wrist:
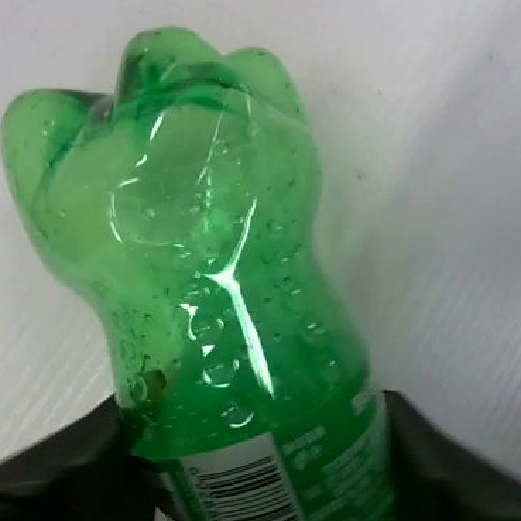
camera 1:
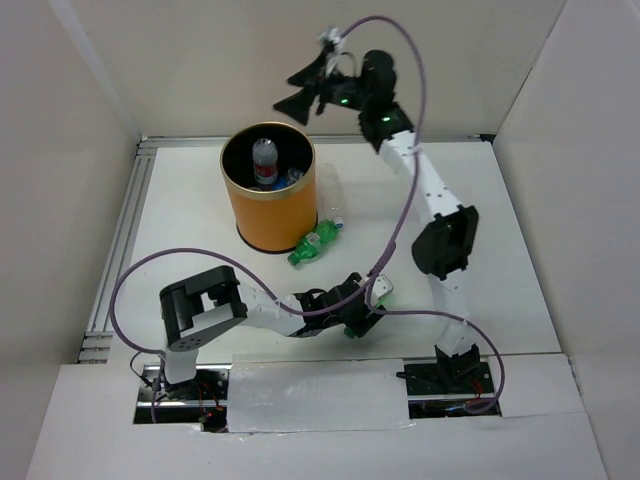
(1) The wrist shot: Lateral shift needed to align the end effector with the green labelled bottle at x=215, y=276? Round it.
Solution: To be in line with the green labelled bottle at x=215, y=276, the fingertips should slide 0.01m to the left.
